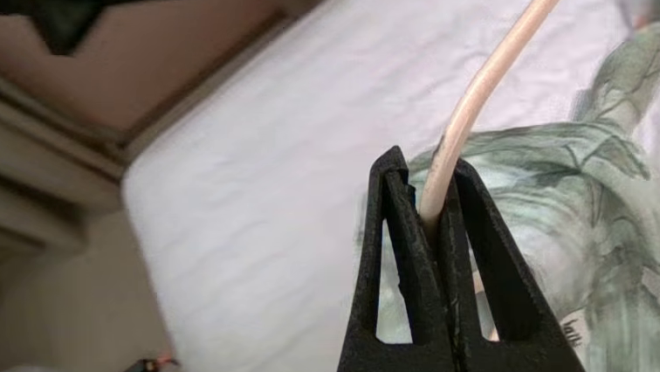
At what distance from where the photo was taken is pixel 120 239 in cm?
181.5

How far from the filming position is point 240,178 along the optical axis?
2.965 ft

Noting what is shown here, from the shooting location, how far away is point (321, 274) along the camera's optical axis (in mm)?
781

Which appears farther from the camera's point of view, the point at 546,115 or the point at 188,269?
the point at 188,269

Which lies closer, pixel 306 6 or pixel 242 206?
pixel 242 206

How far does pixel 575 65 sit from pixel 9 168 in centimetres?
143.7

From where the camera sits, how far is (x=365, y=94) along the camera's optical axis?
2.837ft

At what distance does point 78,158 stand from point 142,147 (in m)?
0.25

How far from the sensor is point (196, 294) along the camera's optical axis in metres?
0.86

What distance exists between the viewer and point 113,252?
180.2cm

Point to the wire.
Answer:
(493,71)

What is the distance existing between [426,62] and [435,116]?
0.10 metres

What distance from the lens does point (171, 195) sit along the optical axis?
3.121 ft

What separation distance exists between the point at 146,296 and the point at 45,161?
0.46 m

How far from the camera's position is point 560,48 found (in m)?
0.76

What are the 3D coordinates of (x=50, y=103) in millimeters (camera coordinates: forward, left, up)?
(1735, 819, 242)

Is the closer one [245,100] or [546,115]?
[546,115]

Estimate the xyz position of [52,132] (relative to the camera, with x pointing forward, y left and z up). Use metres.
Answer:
(1.648, 0.771, 0.150)
